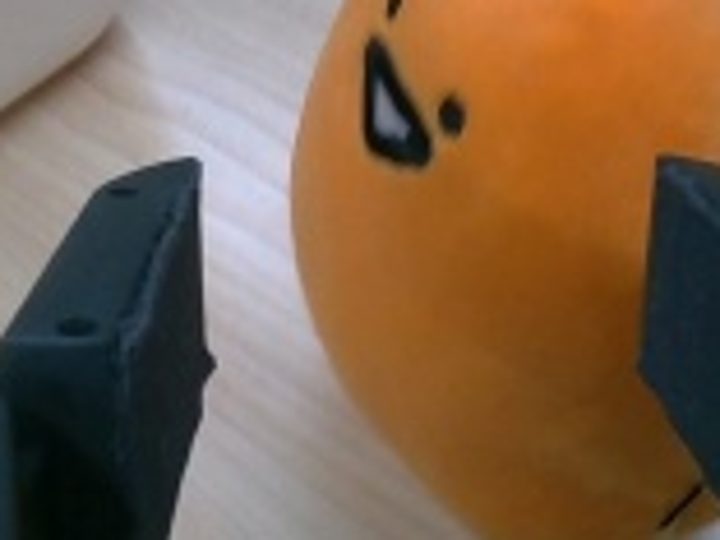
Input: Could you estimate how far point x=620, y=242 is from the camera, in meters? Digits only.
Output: 0.127
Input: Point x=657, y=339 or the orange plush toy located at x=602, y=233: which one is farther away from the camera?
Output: orange plush toy located at x=602, y=233
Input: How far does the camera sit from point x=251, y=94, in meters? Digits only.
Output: 0.311
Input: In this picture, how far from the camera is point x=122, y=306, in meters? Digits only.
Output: 0.076
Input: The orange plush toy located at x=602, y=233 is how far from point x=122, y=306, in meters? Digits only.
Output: 0.071
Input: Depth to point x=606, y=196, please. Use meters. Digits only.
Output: 0.127
